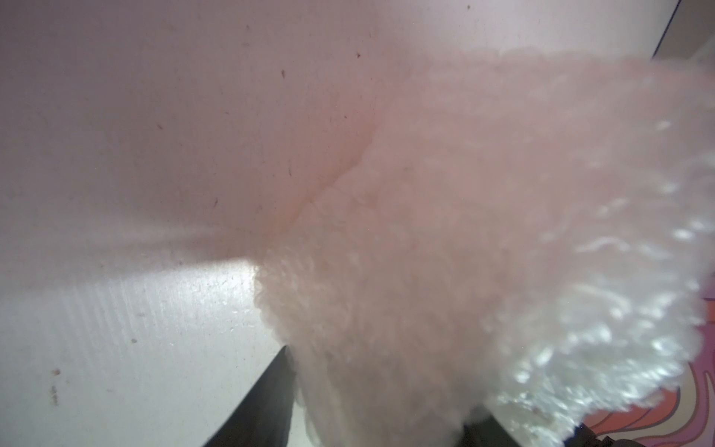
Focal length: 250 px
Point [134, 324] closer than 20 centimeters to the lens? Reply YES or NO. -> YES
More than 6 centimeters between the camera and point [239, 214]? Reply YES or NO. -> YES
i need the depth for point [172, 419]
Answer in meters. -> Around 0.13 meters
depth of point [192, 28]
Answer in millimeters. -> Around 83 millimeters
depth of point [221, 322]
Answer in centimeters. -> Around 12 centimeters
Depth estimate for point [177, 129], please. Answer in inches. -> Around 4 inches
